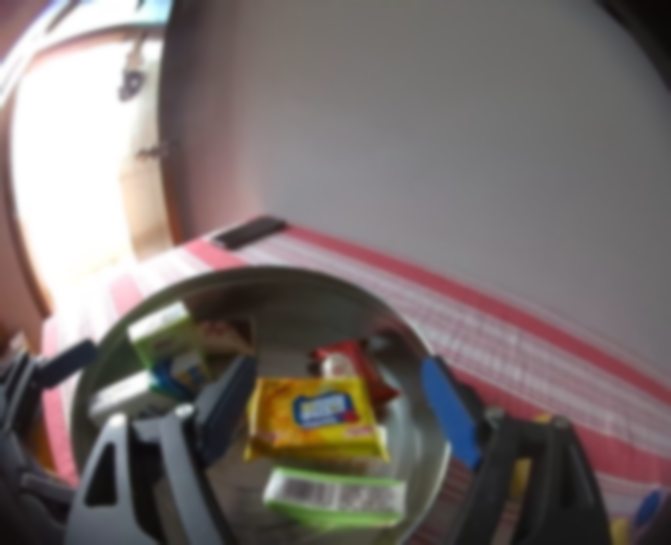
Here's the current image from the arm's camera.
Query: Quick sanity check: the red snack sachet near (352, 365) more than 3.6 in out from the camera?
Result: Yes
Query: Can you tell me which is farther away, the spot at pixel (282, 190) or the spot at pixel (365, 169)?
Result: The spot at pixel (282, 190)
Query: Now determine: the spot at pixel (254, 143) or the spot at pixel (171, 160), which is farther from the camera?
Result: The spot at pixel (171, 160)
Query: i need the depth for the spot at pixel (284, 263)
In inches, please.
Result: 15.3 in
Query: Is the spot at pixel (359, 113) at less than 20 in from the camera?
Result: Yes
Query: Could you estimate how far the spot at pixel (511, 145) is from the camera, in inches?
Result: 9.9 in
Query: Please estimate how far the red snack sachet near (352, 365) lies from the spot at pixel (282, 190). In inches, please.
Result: 18.0 in
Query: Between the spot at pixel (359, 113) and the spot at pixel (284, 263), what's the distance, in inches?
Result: 11.0 in
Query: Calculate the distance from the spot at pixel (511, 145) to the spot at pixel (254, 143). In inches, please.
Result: 20.7 in
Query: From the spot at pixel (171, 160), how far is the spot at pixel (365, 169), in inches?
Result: 25.5 in
